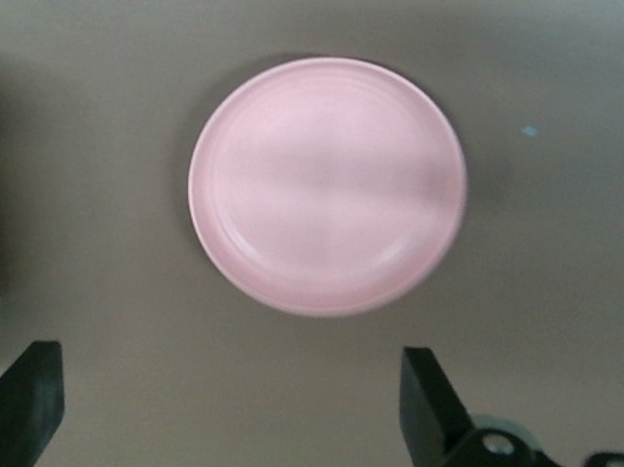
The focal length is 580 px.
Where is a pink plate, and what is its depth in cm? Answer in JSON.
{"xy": [328, 175], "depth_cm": 43.0}
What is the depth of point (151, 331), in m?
0.48
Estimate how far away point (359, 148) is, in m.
0.42
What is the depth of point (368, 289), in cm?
45.0
